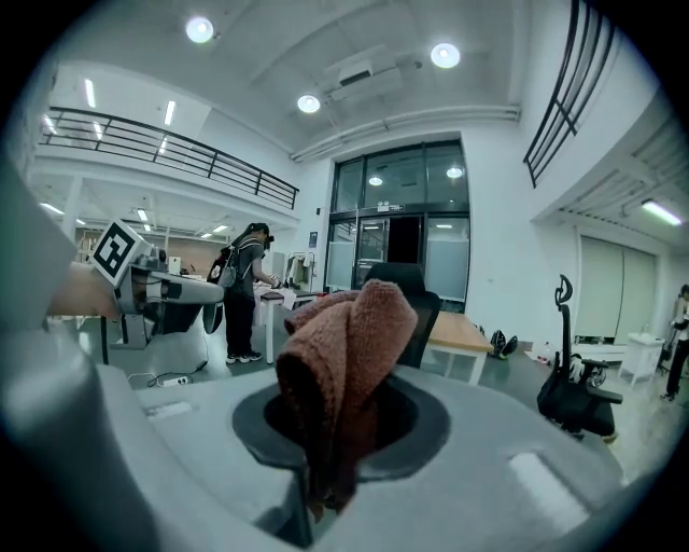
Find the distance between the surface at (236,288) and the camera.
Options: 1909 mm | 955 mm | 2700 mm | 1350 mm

1350 mm

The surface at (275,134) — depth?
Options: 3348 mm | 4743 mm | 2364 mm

3348 mm

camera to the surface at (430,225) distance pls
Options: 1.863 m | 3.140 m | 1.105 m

3.140 m

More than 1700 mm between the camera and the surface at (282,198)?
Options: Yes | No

Yes

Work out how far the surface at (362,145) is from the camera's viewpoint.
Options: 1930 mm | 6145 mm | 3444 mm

3444 mm

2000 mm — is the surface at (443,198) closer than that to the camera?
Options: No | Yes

No

